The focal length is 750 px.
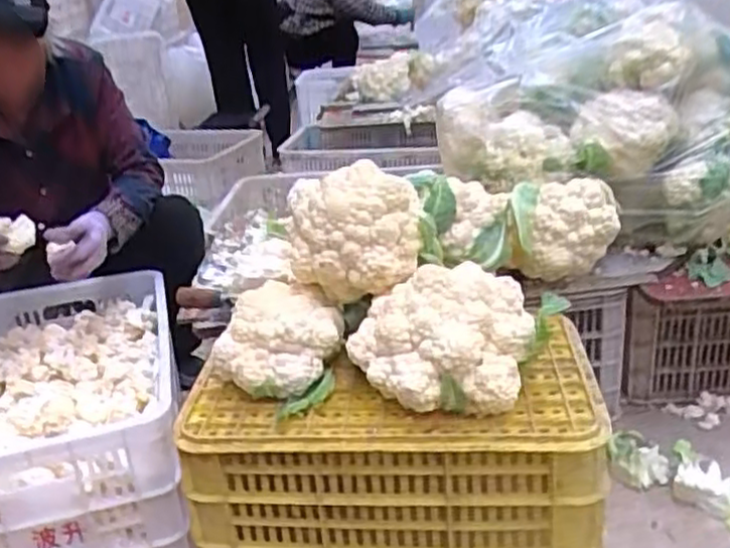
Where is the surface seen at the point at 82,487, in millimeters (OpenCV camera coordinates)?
(-360, 271, 931)

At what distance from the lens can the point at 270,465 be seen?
0.88 metres

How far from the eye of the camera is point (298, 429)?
88.9cm

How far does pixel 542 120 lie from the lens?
1.31m

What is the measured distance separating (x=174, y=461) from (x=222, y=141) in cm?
163.2

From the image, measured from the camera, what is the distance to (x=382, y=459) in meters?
0.87

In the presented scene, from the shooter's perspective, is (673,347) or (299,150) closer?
(673,347)

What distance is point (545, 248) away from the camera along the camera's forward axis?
116.2 centimetres

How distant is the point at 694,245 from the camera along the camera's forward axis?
1.26m

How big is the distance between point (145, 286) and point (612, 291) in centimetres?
81.6

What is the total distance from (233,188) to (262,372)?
4.098 feet

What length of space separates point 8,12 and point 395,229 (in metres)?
0.72

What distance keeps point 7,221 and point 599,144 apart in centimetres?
91.8

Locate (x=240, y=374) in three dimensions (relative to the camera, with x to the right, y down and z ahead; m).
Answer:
(-0.157, 0.126, 0.930)

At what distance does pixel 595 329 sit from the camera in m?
1.28

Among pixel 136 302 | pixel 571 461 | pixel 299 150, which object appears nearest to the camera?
pixel 571 461

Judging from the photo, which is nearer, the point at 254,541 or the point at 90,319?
the point at 254,541

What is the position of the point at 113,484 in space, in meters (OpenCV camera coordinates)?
(-0.326, 0.272, 0.951)

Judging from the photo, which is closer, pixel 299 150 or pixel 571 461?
pixel 571 461

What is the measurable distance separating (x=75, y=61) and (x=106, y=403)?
0.62 metres

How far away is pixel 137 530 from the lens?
97.9cm

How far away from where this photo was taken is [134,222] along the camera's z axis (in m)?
1.29

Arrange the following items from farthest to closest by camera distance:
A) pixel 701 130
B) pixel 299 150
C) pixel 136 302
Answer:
1. pixel 299 150
2. pixel 136 302
3. pixel 701 130
